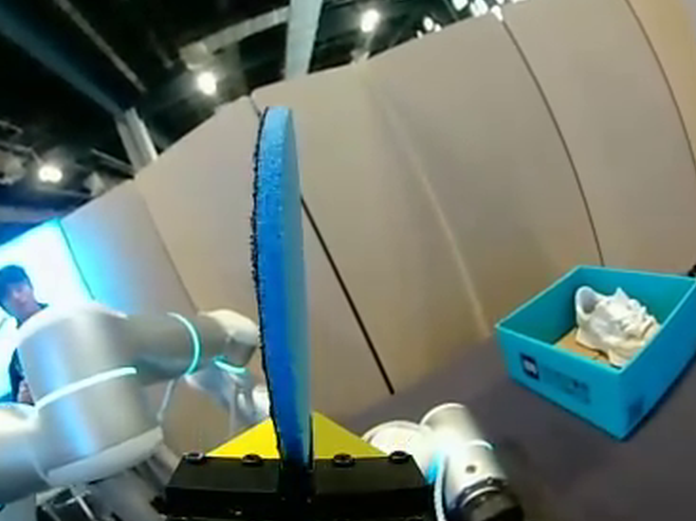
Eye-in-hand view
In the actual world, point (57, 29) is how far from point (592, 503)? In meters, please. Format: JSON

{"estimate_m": 5.59}

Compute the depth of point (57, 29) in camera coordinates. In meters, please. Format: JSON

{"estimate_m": 3.19}

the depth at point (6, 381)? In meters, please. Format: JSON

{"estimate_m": 1.31}

